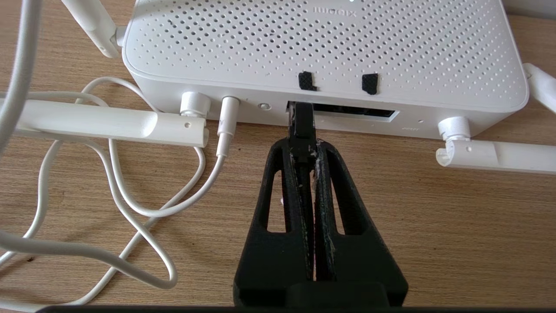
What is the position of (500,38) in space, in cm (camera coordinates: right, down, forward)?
(11.8, -6.4, 14.9)

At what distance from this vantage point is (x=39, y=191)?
0.396 feet

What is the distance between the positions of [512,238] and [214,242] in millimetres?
156

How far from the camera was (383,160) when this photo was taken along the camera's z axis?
0.157 metres

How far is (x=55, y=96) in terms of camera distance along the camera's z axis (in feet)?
0.440

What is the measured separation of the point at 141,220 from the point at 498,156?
17.6 centimetres

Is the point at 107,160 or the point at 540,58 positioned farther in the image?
the point at 540,58

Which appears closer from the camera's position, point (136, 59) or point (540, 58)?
point (136, 59)

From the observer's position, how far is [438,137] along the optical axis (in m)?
0.162

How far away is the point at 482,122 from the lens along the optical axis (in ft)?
0.482

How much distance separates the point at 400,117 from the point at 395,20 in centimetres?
5.0

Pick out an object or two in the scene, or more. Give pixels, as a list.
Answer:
- ethernet cable (302, 126)

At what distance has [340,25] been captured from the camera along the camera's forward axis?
141 millimetres

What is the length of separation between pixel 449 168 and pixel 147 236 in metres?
0.162

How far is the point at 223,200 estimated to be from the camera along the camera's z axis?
0.142 m

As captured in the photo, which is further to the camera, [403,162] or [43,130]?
[403,162]

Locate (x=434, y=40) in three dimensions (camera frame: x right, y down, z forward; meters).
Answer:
(0.079, -0.060, 0.143)

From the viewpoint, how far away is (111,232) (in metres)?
0.132
